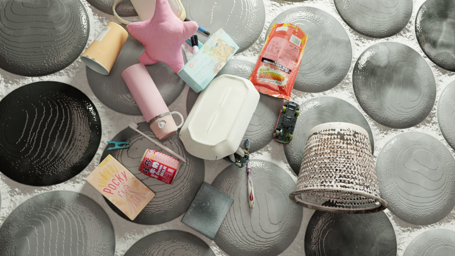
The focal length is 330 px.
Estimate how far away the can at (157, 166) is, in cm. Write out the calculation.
Edge pixels: (141, 158), (177, 173)
Actual size ~ 9.7 cm
Apparent size = sqrt((177 - 141)**2 + (173 - 158)**2) = 39 px
Distance = focal length * actual size / apparent size = 330 * 9.7 / 39 = 82.1 cm
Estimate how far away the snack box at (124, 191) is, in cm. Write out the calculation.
Edge pixels: (96, 166), (144, 208)
Actual size ~ 15.9 cm
Apparent size = sqrt((144 - 96)**2 + (208 - 166)**2) = 64 px
Distance = focal length * actual size / apparent size = 330 * 15.9 / 64 = 82.0 cm
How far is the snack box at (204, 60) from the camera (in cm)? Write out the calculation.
Edge pixels: (230, 36), (187, 84)
Actual size ~ 17.2 cm
Apparent size = sqrt((230 - 187)**2 + (84 - 36)**2) = 64 px
Distance = focal length * actual size / apparent size = 330 * 17.2 / 64 = 88.7 cm
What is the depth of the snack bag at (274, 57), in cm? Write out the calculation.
Edge pixels: (289, 23), (267, 95)
Actual size ~ 21.1 cm
Apparent size = sqrt((289 - 267)**2 + (95 - 23)**2) = 75 px
Distance = focal length * actual size / apparent size = 330 * 21.1 / 75 = 92.8 cm
